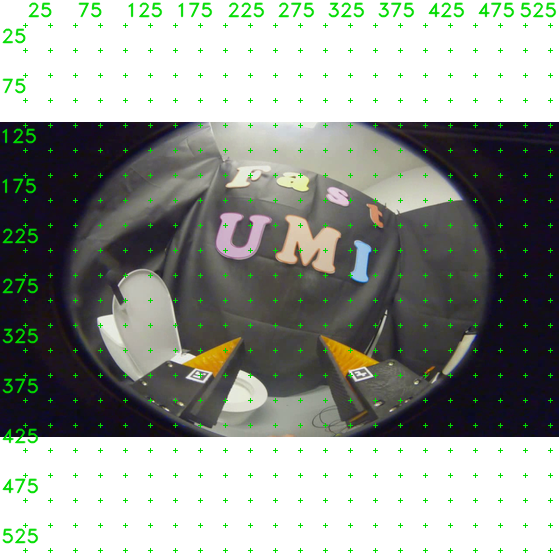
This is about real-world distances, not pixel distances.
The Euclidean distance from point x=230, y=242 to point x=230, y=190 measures 466 millimetres.
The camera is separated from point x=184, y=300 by 711 millimetres.
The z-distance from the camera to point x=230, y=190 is 723 millimetres.
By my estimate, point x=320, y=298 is 802 millimetres from the camera.
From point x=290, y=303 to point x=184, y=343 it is 783 millimetres.
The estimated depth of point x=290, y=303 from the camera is 782 millimetres.
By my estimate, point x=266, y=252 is 759 millimetres from the camera.
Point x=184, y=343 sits 727 millimetres from the camera.
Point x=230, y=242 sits 741 millimetres from the camera.
